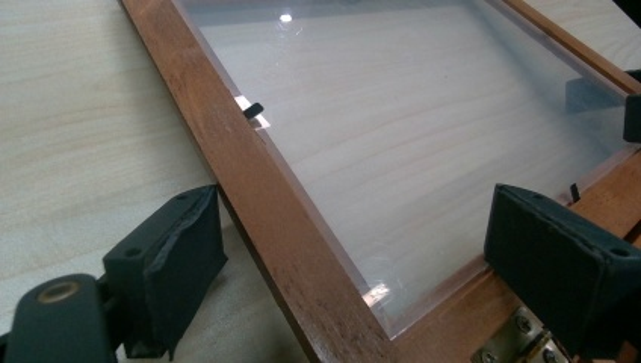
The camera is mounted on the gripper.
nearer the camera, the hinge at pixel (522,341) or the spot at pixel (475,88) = The hinge at pixel (522,341)
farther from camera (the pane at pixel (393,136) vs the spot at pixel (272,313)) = The pane at pixel (393,136)
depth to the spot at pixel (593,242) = 0.07 m
